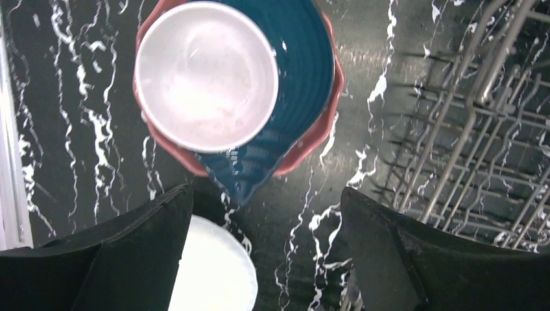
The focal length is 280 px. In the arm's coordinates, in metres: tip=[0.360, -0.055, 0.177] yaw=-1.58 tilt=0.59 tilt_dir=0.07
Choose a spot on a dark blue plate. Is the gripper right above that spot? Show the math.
Dark blue plate: pixel (241, 168)
Going straight down, the gripper lands at: (273, 142)
Gap right in the picture ≈ -0.031 m
Gap up in the picture ≈ -0.025 m
Picture right, in the arm's axes = (cos(yaw), sin(yaw)) = (cos(-1.58), sin(-1.58)) = (-0.009, -1.000)
Picture up, in the arm's axes = (-sin(yaw), cos(yaw)) = (1.000, -0.009)
Move = gap right × picture right + gap up × picture up = -0.031 × (-0.009, -1.000) + (-0.025) × (1.000, -0.009) = (-0.025, 0.031) m
New position = tip + move = (0.360, -0.055) + (-0.025, 0.031) = (0.335, -0.024) m
Distance to move = √((-0.025)² + 0.031²) = 0.040 m
Lined up (within 0.02 m)? 0.040 ≥ 0.02, so no
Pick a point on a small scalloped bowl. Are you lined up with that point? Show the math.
Small scalloped bowl: pixel (316, 135)
Going straight down, the gripper lands at: (273, 142)
Gap right in the picture ≈ 0.041 m
Gap up in the picture ≈ 0.004 m
Picture right, in the arm's axes = (cos(yaw), sin(yaw)) = (cos(-1.58), sin(-1.58)) = (-0.009, -1.000)
Picture up, in the arm's axes = (-sin(yaw), cos(yaw)) = (1.000, -0.009)
Move = gap right × picture right + gap up × picture up = 0.041 × (-0.009, -1.000) + 0.004 × (1.000, -0.009) = (0.004, -0.041) m
New position = tip + move = (0.360, -0.055) + (0.004, -0.041) = (0.364, -0.096) m
Distance to move = √(0.004² + (-0.041)²) = 0.041 m
Lined up (within 0.02 m)? 0.041 ≥ 0.02, so no
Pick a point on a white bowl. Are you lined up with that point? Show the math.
White bowl: pixel (207, 76)
Going straight down, the gripper lands at: (273, 142)
Gap right in the picture ≈ -0.053 m
Gap up in the picture ≈ 0.060 m
Picture right, in the arm's axes = (cos(yaw), sin(yaw)) = (cos(-1.58), sin(-1.58)) = (-0.009, -1.000)
Picture up, in the arm's axes = (-sin(yaw), cos(yaw)) = (1.000, -0.009)
Move = gap right × picture right + gap up × picture up = -0.053 × (-0.009, -1.000) + 0.060 × (1.000, -0.009) = (0.060, 0.052) m
New position = tip + move = (0.360, -0.055) + (0.060, 0.052) = (0.420, -0.003) m
Distance to move = √(0.060² + 0.052²) = 0.079 m
Lined up (within 0.02 m)? 0.079 ≥ 0.02, so no
